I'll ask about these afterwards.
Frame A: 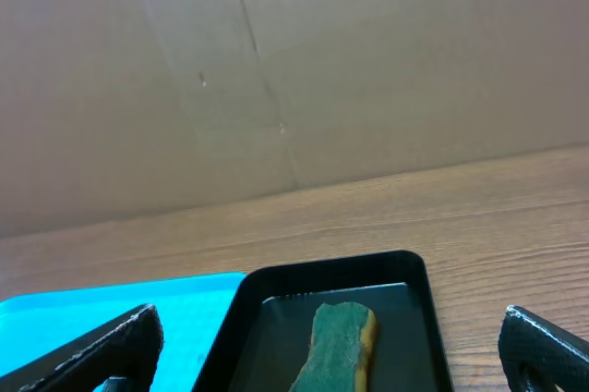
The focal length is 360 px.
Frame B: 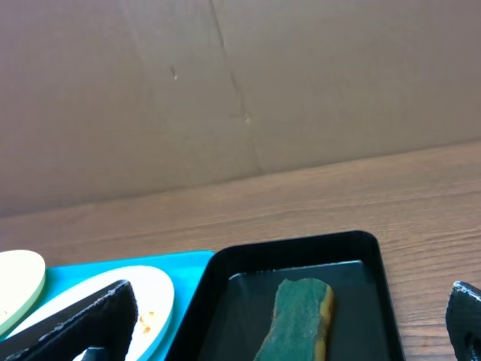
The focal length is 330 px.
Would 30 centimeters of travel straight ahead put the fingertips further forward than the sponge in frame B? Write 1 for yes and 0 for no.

1

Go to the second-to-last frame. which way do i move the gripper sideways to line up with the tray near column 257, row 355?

left

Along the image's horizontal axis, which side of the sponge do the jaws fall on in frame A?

left

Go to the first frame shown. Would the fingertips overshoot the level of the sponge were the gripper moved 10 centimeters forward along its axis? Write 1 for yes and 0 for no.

0

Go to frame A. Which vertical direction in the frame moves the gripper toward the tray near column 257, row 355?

down

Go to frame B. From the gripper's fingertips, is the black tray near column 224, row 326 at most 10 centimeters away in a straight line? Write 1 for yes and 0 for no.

0

